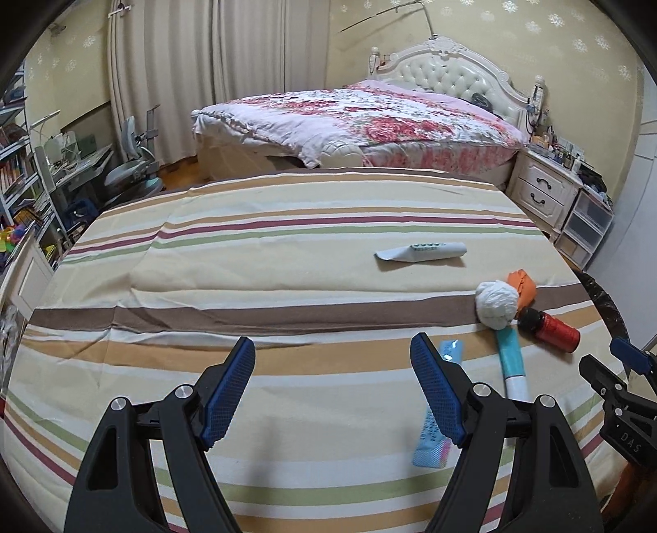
**Question:** Could you figure out which of the spot at pixel column 360, row 489 and the spot at pixel column 364, row 76 is farther away?
**Answer:** the spot at pixel column 364, row 76

**Question:** More than 18 cm between the camera and the spot at pixel column 204, row 193? Yes or no?
**Answer:** yes

**Question:** So how far is the spot at pixel column 332, row 306 from the spot at pixel column 204, row 193?
**Answer:** 28.4 cm

